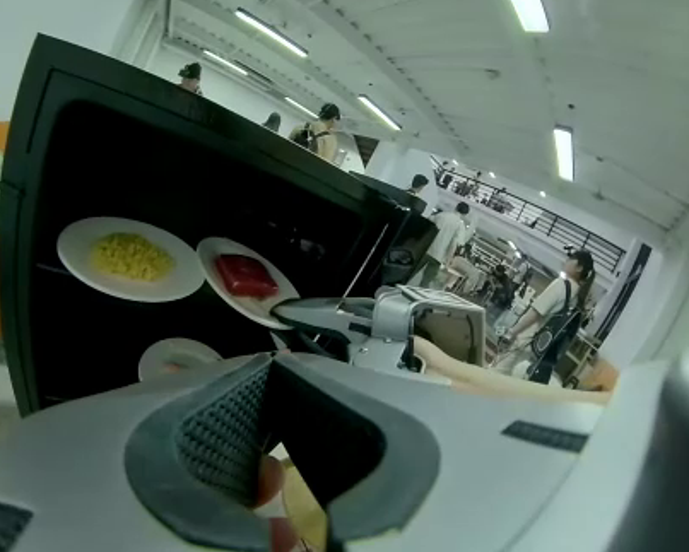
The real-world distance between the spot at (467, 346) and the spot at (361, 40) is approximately 361 centimetres.
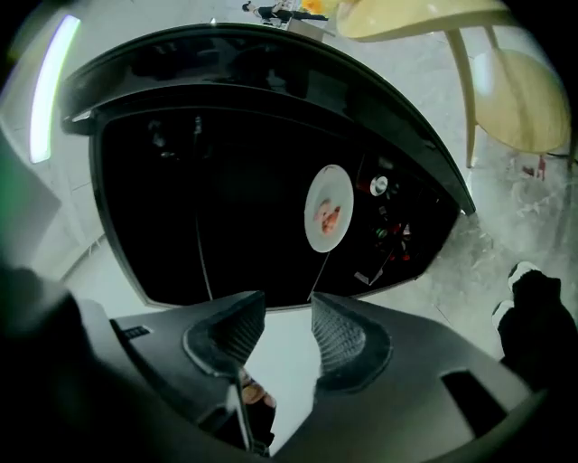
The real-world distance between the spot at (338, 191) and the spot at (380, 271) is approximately 35 centimetres.
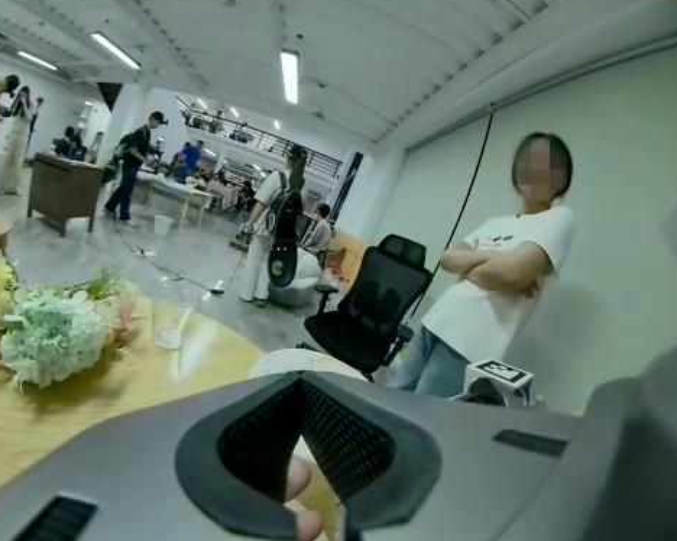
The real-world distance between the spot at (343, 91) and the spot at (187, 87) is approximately 299 centimetres.
